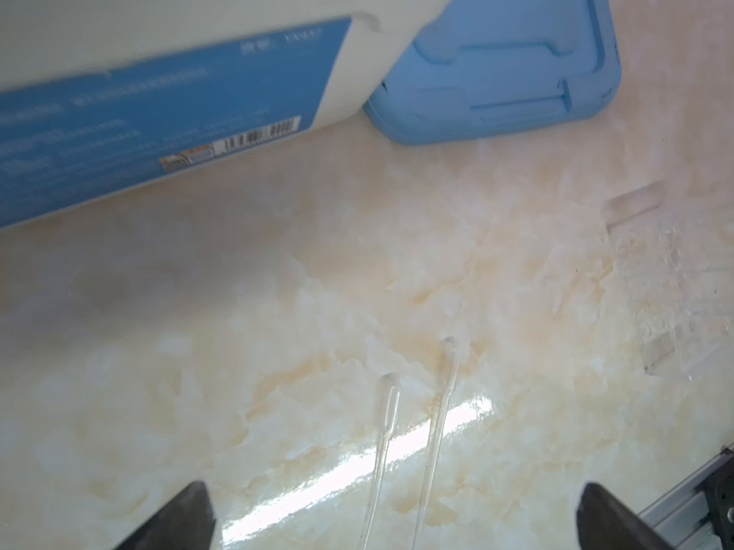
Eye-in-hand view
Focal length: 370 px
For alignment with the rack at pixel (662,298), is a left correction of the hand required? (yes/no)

no

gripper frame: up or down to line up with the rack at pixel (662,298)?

down

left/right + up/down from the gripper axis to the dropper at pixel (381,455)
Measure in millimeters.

left 4 millimeters; down 118 millimeters

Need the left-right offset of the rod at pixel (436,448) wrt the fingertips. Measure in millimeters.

right 34 millimeters

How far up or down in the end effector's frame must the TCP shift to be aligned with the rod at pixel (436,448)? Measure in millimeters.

down 126 millimeters

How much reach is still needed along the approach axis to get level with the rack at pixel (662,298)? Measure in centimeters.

24.8 centimeters

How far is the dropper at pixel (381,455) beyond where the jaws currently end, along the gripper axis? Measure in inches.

4.6 inches

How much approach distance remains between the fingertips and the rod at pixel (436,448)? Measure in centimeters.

12.9 centimeters

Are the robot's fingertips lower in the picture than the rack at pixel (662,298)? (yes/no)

yes

